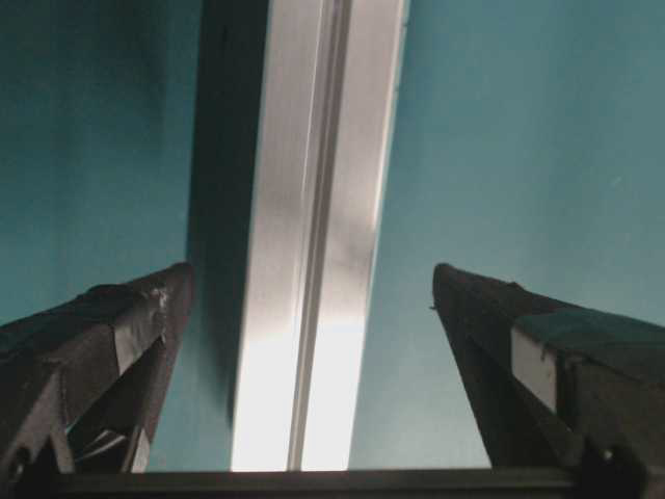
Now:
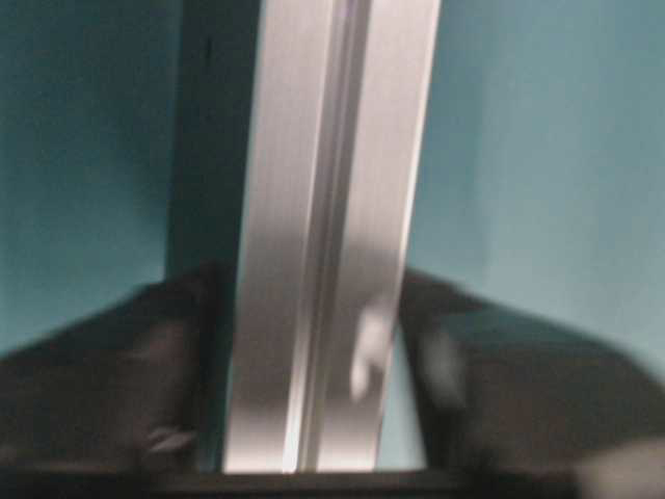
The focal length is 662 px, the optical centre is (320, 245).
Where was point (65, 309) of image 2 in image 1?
[110, 254]
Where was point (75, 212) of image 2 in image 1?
[118, 173]
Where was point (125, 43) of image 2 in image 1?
[159, 32]
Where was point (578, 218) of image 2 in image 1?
[538, 179]
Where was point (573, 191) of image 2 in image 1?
[533, 156]
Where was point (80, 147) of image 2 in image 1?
[122, 119]
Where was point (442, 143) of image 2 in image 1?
[423, 116]
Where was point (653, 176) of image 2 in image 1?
[601, 143]
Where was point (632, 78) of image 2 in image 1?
[583, 60]
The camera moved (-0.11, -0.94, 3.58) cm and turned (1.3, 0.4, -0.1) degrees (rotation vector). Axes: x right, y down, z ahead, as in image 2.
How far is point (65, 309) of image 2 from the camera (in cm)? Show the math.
Match in image 1: (110, 254)
Lens distortion: small
Corrected for the turn = (110, 254) rotated by (-1.3, -0.4, 0.1) degrees = (105, 269)
Disparity in x = 105 − 65 = 40 px
Pixels from centre = 105 − 320 = -215 px
Depth = (focal length × move right − pixels from centre × move ahead) / disparity = (662 × (-0.11) − (-215) × 3.58) / 40 = (-72.82 − (-769.7)) / 40 = 696.88 / 40 = 17.4 cm
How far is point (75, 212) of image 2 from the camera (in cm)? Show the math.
Match in image 1: (118, 173)
Lens distortion: small
Corrected for the turn = (118, 173) rotated by (-1.3, -0.4, 0.1) degrees = (114, 188)
Disparity in x = 114 − 75 = 39 px
Pixels from centre = 114 − 320 = -206 px
Depth = (focal length × move right − pixels from centre × move ahead) / disparity = (662 × (-0.11) − (-206) × 3.58) / 39 = (-72.82 − (-737.48)) / 39 = 664.66 / 39 = 17.0 cm
